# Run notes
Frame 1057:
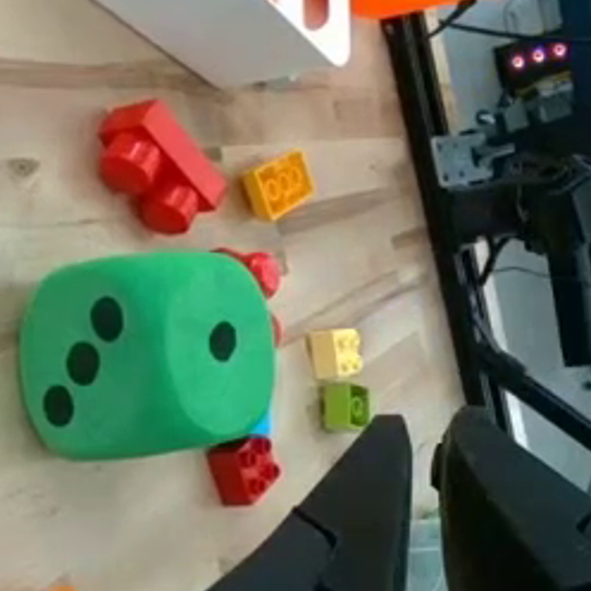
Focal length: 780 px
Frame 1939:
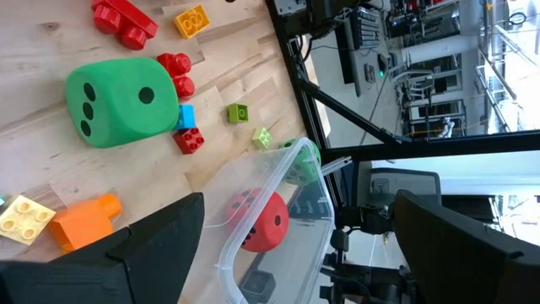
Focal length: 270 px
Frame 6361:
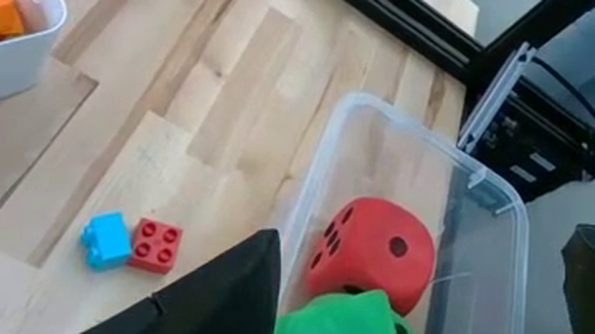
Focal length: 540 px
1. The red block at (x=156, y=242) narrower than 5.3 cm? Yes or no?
Yes
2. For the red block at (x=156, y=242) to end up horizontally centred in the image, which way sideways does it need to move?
right
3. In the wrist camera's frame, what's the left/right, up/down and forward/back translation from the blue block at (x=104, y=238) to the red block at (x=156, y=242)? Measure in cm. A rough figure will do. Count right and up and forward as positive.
(+2, -1, +3)
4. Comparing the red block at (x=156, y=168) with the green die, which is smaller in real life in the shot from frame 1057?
red block
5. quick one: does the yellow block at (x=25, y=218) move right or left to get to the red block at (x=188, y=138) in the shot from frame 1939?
right
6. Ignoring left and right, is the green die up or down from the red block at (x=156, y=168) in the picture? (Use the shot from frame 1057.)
down
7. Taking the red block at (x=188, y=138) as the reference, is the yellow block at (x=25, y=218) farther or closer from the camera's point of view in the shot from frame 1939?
closer
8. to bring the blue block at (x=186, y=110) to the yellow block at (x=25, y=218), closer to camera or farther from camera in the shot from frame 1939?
closer
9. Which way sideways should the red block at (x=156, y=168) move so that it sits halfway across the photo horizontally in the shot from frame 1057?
right
